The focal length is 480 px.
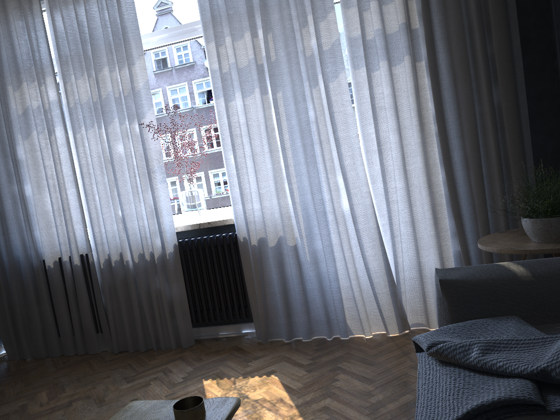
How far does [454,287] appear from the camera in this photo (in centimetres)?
179

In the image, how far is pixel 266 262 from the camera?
3178mm

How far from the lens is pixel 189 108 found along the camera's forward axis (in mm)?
3586

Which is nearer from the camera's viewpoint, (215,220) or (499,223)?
(499,223)

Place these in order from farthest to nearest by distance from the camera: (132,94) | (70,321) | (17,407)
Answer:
(70,321)
(132,94)
(17,407)

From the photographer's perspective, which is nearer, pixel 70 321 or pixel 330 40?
pixel 330 40

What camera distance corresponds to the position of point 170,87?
3601 mm

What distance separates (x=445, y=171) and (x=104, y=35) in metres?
2.35

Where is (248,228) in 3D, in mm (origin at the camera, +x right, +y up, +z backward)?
(-203, -72, -3128)

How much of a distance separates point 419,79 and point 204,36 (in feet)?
4.51

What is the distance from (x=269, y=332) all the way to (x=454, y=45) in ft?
6.86

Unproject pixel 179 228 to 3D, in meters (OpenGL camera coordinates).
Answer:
(-0.71, -0.08, -3.43)

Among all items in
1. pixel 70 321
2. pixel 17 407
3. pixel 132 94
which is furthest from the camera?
pixel 70 321

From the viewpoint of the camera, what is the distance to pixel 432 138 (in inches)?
111

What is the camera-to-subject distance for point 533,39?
111 inches

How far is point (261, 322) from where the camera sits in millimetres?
3184

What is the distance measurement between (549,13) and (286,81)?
1.56 metres

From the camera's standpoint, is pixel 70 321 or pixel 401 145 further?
pixel 70 321

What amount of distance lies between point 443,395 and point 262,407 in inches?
45.2

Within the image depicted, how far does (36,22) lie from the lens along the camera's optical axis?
3.40 meters

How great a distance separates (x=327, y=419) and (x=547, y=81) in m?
2.27

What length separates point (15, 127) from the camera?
11.6ft

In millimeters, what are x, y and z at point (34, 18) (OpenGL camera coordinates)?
(-1715, 1388, -3383)
